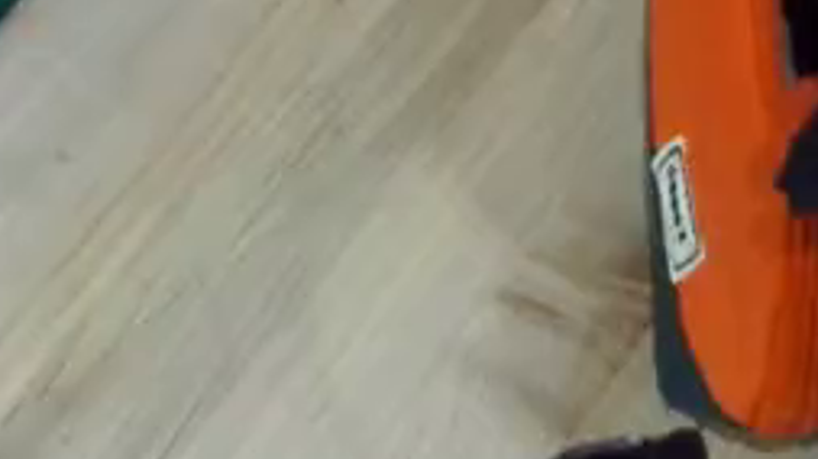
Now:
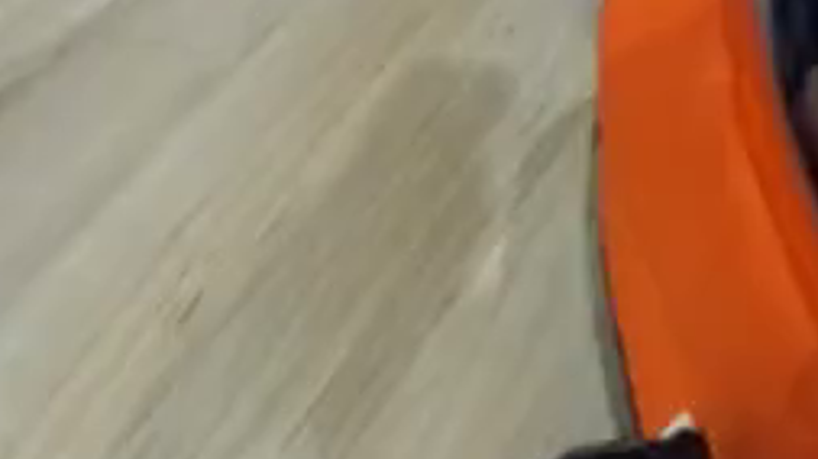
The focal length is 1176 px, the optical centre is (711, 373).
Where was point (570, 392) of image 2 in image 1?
[613, 98]
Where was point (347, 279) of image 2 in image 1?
out of view
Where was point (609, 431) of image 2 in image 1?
[637, 131]
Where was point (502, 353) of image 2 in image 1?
[569, 59]
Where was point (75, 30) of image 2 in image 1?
out of view
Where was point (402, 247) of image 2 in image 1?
out of view
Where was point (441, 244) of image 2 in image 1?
out of view
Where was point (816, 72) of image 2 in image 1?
out of view
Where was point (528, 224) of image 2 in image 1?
out of view
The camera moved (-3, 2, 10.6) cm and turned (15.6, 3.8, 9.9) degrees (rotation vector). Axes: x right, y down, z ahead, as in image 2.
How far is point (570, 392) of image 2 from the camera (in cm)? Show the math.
Same point in image 1: (613, 98)
Lens distortion: small
With the camera's turn undone = (613, 98) rotated by (-15.6, -3.8, -9.9) degrees = (519, 448)
Parallax in y = 448 − 392 = 56 px
Pixels from centre = 448 − 373 = 75 px
Depth = (focal length × move down − pixels from centre × move ahead) / parallax = (1176 × 2 − 75 × 10.6) / 56 = (2352 − 795) / 56 = 1557 / 56 = 27.8 cm
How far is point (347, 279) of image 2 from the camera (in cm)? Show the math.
Same point in image 1: out of view, so can't triangulate
Depth ≈ 29.4 cm
